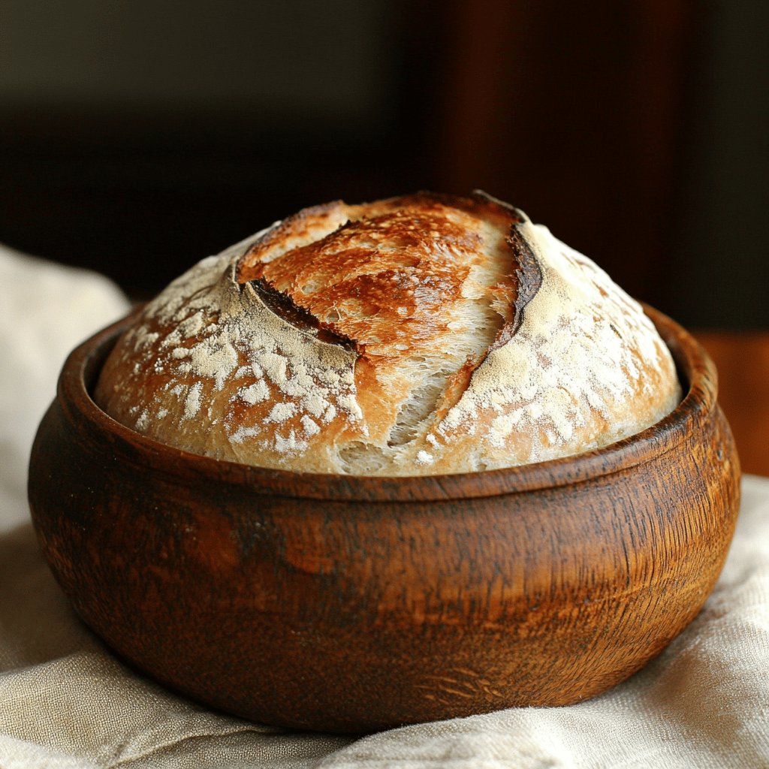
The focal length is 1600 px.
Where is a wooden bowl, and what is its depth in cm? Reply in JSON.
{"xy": [384, 562], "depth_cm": 55.1}
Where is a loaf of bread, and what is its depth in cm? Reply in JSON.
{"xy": [390, 345], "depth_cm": 60.0}
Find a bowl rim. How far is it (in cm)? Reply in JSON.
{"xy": [396, 487], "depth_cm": 54.9}
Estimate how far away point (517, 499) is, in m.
0.558
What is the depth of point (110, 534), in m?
0.584
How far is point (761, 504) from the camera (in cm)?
76.7
